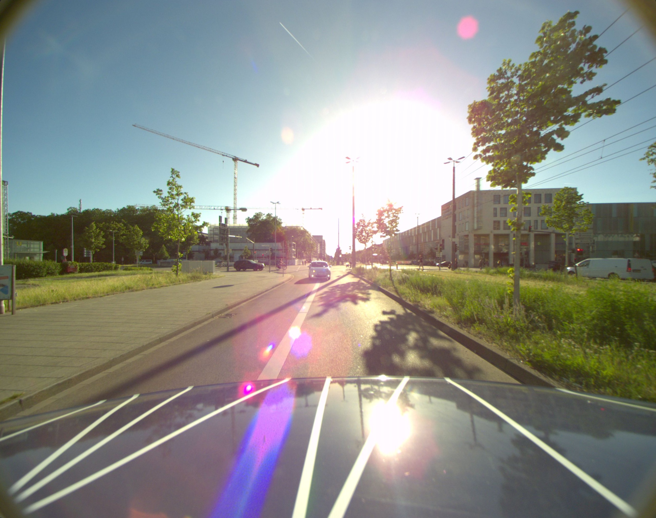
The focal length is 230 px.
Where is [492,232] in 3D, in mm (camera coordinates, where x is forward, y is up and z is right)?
(62681, 7796, 44312)

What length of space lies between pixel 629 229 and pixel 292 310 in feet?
325

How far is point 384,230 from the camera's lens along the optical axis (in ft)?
47.8

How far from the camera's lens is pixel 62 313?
673 centimetres

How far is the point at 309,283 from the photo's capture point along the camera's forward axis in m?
16.0

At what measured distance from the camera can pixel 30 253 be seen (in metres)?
30.5

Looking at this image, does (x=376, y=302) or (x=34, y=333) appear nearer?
(x=34, y=333)

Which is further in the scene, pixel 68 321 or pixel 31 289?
pixel 31 289

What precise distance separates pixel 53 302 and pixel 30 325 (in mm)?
2535

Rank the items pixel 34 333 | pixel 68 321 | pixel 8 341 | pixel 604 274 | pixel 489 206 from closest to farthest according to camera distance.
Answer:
pixel 8 341
pixel 34 333
pixel 68 321
pixel 604 274
pixel 489 206

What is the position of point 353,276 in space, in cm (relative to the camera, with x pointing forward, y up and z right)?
(2151, -139, 223)

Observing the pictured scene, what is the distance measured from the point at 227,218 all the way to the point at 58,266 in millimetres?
17258

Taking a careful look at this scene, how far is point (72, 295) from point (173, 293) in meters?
3.09

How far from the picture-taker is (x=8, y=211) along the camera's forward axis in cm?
2125

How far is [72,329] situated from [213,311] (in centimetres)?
300

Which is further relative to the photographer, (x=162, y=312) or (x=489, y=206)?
(x=489, y=206)

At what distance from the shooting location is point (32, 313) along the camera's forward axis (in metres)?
6.60

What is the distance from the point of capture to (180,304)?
8212 millimetres

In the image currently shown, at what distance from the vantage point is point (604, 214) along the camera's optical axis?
63113 mm

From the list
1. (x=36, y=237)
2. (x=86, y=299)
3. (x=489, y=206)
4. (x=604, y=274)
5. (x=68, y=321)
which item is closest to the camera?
(x=68, y=321)

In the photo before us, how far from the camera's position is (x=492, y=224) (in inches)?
2465

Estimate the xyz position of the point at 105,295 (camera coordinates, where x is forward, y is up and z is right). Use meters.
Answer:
(9.05, -1.34, -8.78)

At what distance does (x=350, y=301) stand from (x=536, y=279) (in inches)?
502
